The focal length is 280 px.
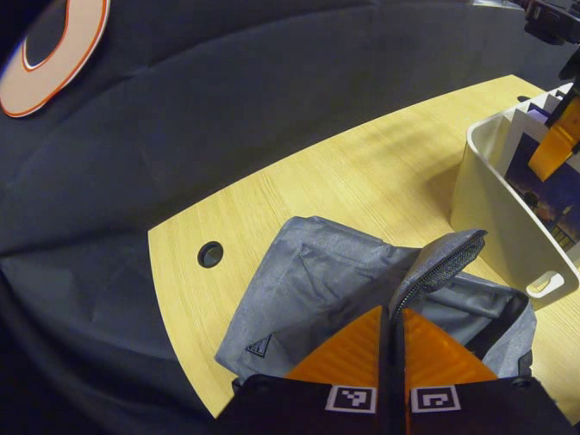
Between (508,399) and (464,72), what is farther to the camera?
(464,72)

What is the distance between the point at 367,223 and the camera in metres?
0.44

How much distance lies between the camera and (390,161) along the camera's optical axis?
19.67 inches

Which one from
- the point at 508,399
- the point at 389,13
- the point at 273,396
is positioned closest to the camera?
the point at 508,399

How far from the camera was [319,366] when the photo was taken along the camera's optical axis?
3.59 inches

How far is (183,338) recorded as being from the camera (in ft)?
1.37

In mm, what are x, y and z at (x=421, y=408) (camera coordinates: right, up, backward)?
(30, -63, -54)

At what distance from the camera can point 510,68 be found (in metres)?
0.54

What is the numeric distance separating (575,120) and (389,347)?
226 mm

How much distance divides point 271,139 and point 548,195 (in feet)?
1.54

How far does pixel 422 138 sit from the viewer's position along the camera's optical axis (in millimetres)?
514

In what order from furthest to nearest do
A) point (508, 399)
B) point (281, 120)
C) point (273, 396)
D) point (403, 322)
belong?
point (281, 120) → point (403, 322) → point (273, 396) → point (508, 399)

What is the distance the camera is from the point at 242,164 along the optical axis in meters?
0.54

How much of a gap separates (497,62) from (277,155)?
0.69 meters

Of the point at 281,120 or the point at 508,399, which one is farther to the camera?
the point at 281,120

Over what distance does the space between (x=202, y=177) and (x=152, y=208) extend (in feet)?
0.44

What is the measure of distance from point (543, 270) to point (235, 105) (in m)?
0.51

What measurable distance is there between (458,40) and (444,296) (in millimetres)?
591

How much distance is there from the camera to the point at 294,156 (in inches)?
22.72

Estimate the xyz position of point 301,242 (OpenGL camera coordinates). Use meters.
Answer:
(0.016, -0.042, -0.409)

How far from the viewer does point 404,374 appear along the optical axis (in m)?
0.08

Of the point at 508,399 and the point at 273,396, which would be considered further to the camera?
the point at 273,396

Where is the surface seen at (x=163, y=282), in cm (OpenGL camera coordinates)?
(-26.4, -14.2, -49.9)
